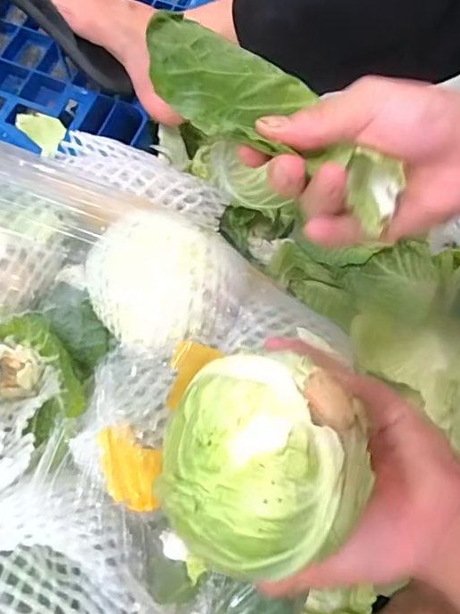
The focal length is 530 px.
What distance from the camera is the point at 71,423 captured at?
429 millimetres

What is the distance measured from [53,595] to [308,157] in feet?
1.178

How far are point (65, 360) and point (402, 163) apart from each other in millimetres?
316

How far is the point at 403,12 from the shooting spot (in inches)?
16.04

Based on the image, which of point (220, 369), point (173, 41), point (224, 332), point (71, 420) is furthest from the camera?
point (224, 332)

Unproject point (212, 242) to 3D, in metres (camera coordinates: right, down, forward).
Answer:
(-0.015, -0.058, 0.468)

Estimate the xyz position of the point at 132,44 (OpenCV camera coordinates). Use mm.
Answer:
(-105, -283, 548)

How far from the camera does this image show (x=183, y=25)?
25.3 centimetres

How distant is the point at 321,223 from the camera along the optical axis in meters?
0.269

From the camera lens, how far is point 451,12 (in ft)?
1.284

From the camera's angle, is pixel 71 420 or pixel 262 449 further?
pixel 71 420

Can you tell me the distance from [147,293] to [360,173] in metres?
0.237

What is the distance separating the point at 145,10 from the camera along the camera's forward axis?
534mm

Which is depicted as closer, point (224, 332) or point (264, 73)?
point (264, 73)

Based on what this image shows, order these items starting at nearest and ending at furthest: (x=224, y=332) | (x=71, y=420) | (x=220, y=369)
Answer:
1. (x=220, y=369)
2. (x=71, y=420)
3. (x=224, y=332)

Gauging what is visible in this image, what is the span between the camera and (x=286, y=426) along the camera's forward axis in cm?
26.7

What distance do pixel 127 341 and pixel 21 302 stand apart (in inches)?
4.50

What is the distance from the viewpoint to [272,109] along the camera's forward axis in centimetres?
27.8

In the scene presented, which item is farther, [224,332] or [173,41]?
[224,332]

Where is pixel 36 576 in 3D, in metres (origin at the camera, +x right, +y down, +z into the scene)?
(-0.140, 0.193, 0.419)

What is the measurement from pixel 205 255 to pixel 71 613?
0.280 metres

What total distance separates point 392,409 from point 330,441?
71 mm

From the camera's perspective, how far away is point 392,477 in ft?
1.027
